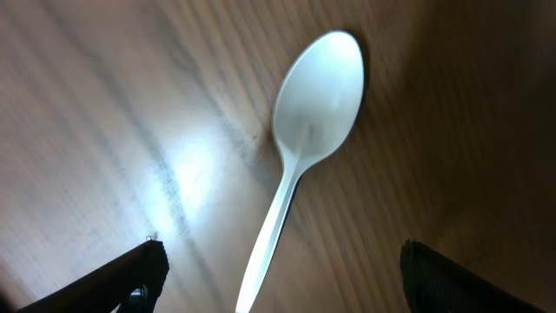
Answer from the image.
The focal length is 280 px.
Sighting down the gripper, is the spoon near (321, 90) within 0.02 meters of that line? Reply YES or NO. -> NO
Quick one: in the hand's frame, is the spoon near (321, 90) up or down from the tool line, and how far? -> up 0.042 meters
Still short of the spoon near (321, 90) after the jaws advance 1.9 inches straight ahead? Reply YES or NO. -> YES
